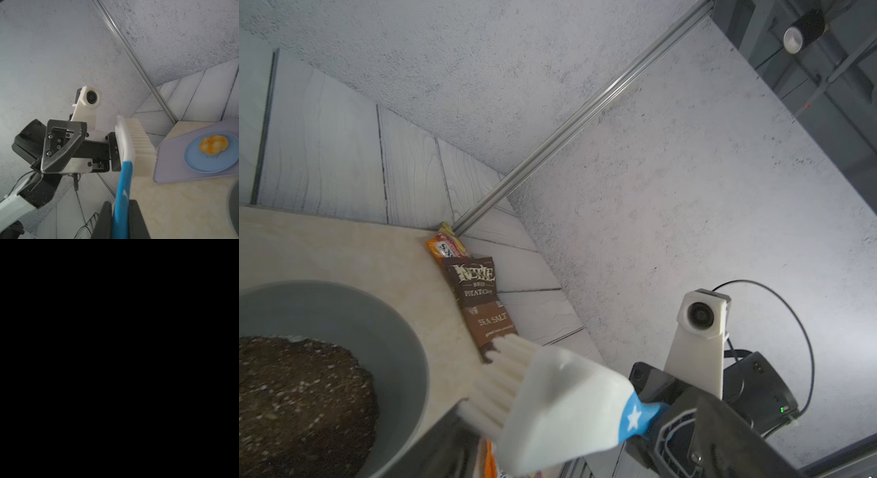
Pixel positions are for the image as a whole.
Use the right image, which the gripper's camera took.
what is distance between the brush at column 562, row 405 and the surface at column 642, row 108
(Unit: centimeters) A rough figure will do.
83 cm.
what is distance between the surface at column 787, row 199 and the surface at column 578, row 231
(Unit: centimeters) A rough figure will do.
56 cm.
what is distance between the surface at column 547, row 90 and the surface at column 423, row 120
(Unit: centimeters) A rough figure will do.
29 cm.
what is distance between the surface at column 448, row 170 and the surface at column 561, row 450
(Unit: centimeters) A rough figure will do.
69 cm.
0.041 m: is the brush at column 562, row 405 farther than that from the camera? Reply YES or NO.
YES.
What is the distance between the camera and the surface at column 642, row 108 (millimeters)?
767 mm.
